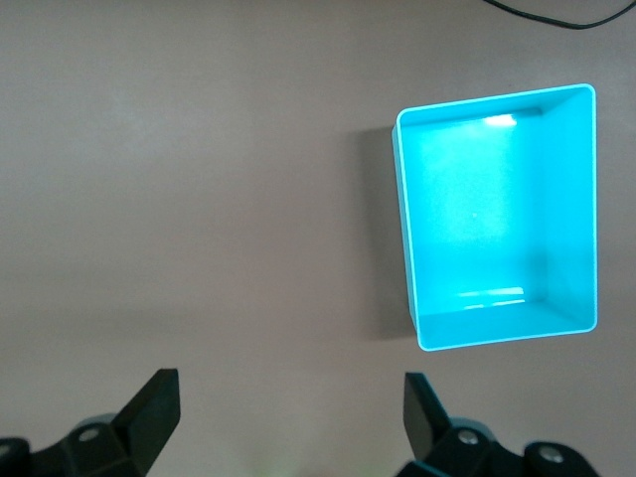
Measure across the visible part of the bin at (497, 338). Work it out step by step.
Actual size ≈ 24.6 cm
Edges: (402, 228), (597, 208)
Apparent size = sqrt((597 - 402)^2 + (228 - 208)^2) = 196 px
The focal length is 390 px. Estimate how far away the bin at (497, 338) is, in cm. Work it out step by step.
Depth = focal length * actual size / apparent size = 390 * 24.6 / 196 = 48.9 cm
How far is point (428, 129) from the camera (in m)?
0.569
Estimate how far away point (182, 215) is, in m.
0.600
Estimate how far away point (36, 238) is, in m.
0.612
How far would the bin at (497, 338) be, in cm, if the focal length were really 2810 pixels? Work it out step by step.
Depth = focal length * actual size / apparent size = 2810 * 24.6 / 196 = 352.7 cm
